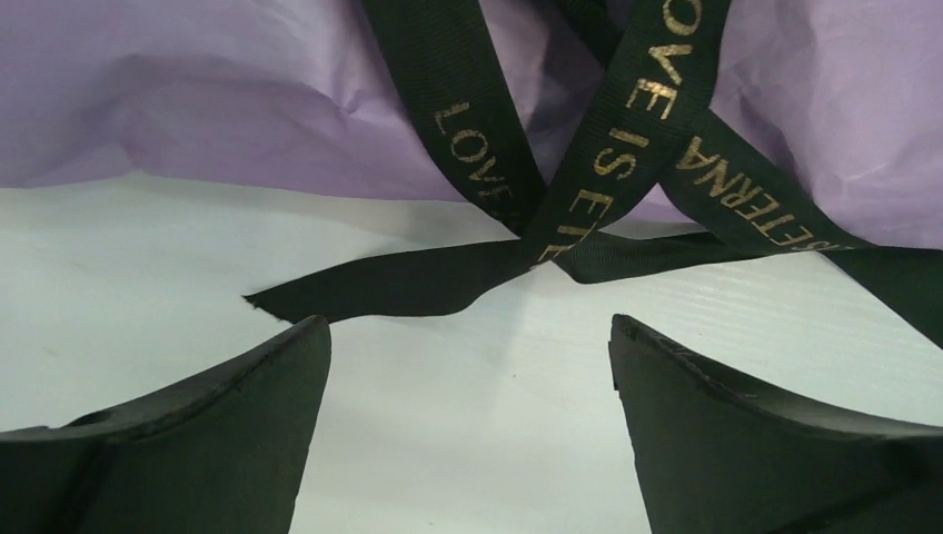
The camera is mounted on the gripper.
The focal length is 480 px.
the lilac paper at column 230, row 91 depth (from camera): 119 mm.
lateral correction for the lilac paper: 59 mm to the left.
